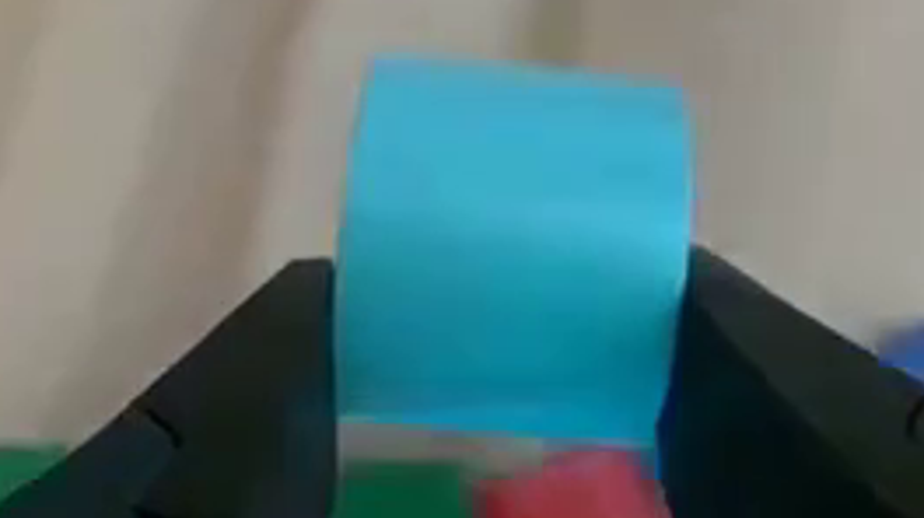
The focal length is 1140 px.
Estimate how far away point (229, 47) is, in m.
0.205
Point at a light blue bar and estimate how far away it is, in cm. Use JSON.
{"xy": [519, 194], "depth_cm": 9.6}
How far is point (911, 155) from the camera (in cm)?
20.2
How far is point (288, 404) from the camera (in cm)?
7.6
